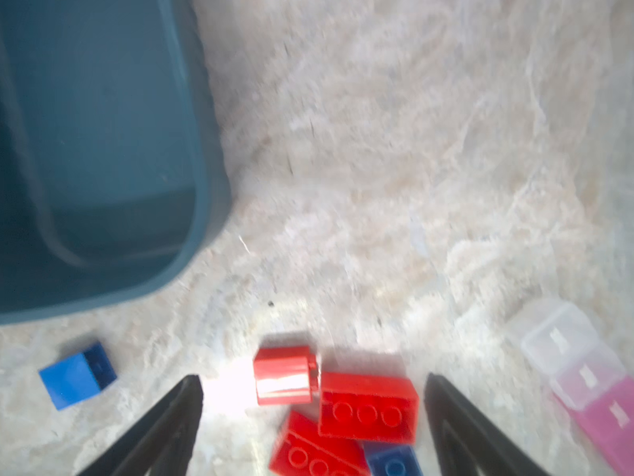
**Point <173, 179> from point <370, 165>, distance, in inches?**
5.3 inches.

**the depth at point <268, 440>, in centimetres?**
20.7 centimetres.

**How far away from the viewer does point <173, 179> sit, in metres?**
0.182 metres.

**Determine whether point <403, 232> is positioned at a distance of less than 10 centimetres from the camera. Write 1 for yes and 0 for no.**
0

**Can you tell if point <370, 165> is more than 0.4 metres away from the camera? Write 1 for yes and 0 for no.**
0

